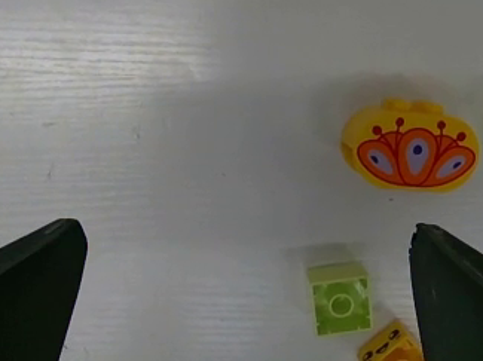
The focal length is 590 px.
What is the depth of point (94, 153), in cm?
30.4
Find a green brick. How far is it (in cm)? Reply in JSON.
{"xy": [339, 284], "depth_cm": 30.7}
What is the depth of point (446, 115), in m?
0.312
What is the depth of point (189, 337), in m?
0.327
